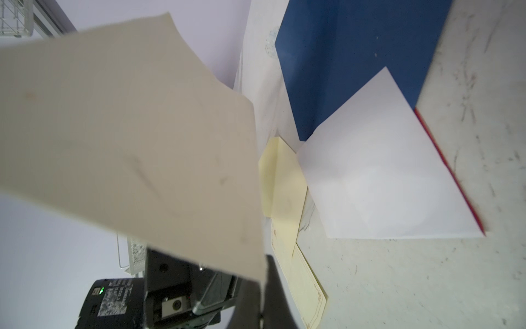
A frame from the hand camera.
<question>Do you need to move left to be aligned with the paper at (x=384, y=190)?</question>
<answer>No.</answer>
<question>How far is the paper at (x=384, y=190) beyond where the jaws currently end, along the gripper axis? Measure in inches.</question>
<answer>3.1 inches.</answer>
